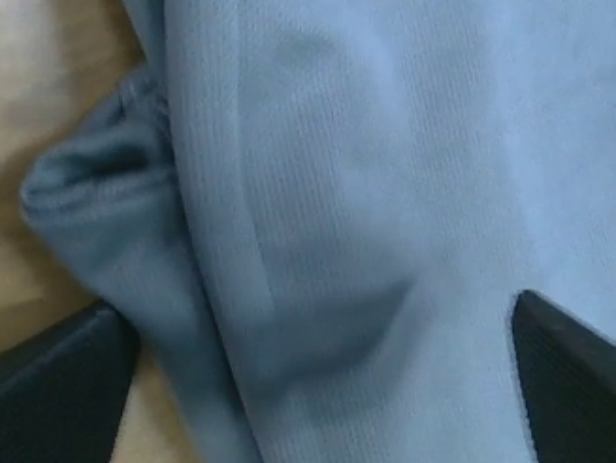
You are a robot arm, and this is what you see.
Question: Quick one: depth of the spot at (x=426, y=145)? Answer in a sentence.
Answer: The spot at (x=426, y=145) has a depth from the camera of 16 cm.

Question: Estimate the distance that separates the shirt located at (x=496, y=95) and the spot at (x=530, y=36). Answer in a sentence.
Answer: The segment joining the shirt located at (x=496, y=95) and the spot at (x=530, y=36) has a length of 2 cm.

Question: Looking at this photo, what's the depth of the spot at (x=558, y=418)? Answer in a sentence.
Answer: The camera is separated from the spot at (x=558, y=418) by 11 cm.

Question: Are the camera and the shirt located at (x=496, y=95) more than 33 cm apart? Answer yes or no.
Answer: No

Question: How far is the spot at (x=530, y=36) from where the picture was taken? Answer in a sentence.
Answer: The spot at (x=530, y=36) lies at roughly 17 cm from the camera.

